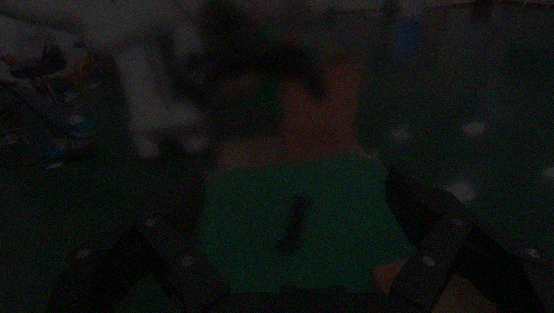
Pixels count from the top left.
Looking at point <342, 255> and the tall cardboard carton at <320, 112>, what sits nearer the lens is point <342, 255>.
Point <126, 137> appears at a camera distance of 2.70 meters.
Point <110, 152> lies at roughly 2.50 meters from the camera.
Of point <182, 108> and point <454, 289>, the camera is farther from point <182, 108>.
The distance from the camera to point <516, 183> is 1.73 meters.
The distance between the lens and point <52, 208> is 1.95 meters.
